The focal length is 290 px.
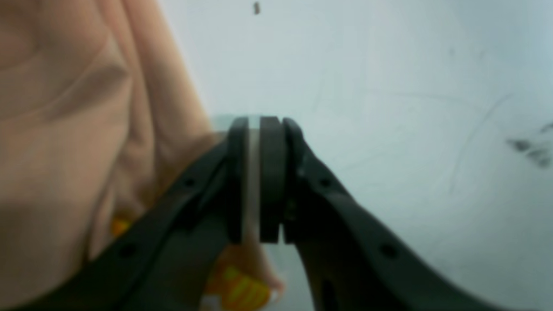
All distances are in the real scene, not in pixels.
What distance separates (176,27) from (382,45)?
9.1 cm

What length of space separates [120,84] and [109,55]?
0.013 meters

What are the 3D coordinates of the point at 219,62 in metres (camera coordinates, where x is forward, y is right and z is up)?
(0.131, -0.026, 0.042)

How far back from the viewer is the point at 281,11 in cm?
12.4

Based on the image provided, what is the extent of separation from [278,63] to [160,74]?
5.2 centimetres

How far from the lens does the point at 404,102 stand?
0.402ft

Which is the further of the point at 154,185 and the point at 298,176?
the point at 154,185

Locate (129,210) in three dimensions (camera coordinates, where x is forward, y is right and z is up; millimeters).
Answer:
(121, -63, -23)

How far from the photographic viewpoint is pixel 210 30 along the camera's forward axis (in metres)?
0.130

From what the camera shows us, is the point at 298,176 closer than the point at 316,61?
Yes

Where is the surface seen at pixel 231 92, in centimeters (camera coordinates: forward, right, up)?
(13.2, -2.1, 2.8)

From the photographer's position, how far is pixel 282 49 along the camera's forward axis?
12.6cm

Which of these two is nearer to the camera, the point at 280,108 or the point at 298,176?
the point at 298,176

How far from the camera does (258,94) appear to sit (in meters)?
0.130

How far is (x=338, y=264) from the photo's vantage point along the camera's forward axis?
7.3 centimetres

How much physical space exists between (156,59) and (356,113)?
0.090 m

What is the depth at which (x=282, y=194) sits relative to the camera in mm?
93

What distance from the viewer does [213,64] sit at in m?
0.132

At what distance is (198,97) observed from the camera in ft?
0.429

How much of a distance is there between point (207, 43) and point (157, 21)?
24mm

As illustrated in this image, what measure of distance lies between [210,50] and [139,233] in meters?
0.093
